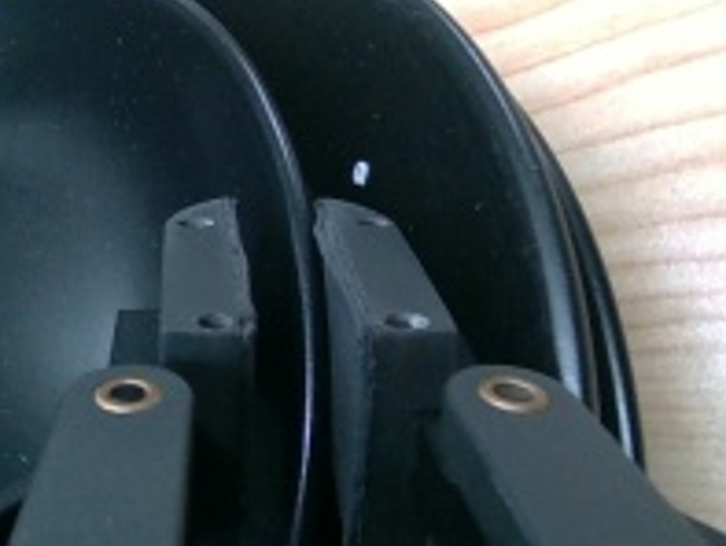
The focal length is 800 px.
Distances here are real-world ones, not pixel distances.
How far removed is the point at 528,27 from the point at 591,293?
77 mm

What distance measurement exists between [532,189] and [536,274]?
1.0 centimetres

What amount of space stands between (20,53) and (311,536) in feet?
0.449

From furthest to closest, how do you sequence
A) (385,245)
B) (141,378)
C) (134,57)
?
(134,57) > (385,245) > (141,378)

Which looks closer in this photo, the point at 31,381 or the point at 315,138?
the point at 315,138

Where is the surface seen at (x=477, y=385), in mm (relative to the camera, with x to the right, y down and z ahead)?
(10, 10, 75)

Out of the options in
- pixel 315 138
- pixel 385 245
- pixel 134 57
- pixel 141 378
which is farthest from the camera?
pixel 134 57

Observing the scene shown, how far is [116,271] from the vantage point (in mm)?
148

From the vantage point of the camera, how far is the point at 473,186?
0.318 ft

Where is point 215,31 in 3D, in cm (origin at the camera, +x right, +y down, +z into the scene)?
(-2.2, -3.7, 11.9)

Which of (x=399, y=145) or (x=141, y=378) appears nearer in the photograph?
(x=141, y=378)

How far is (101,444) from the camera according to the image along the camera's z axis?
0.061 metres

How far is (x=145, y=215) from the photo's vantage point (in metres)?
0.146

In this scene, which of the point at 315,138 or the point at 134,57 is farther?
the point at 134,57

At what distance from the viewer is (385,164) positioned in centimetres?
10.8

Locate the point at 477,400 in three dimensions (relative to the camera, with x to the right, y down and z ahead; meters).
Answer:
(0.009, 0.011, 0.072)

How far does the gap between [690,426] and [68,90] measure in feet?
0.429

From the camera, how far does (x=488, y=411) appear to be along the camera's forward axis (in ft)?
0.232

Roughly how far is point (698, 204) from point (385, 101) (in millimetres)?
47

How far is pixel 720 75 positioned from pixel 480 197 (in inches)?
2.18

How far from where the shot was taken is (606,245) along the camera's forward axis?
5.03 inches

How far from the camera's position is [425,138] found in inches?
4.06

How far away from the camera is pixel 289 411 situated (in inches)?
3.50
